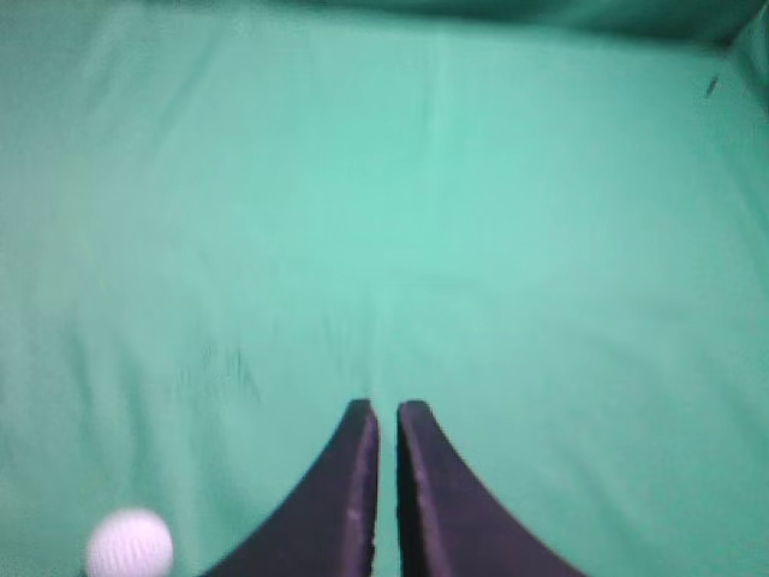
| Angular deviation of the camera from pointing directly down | 36° |
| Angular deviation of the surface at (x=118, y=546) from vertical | 89° |
